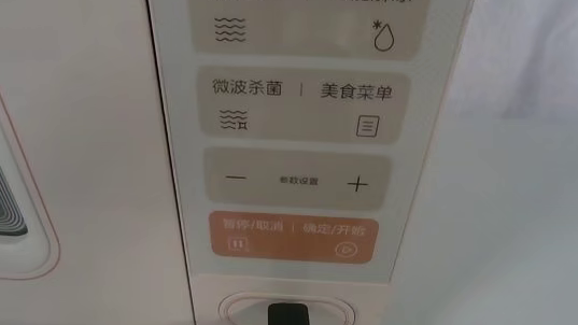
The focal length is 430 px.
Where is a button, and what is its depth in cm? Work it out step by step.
Position in the image: (249, 177)
Opposite edges: (206, 174), (386, 184)
Apparent span = sqrt((386 - 206)^2 + (184 - 174)^2) = 180 px
True span: about 5.7 cm
Distance from the camera = focal length * true span / apparent span = 430 * 5.7 / 180 = 13.6 cm
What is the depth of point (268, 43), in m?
0.11
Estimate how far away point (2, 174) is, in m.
0.15
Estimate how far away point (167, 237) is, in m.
0.16
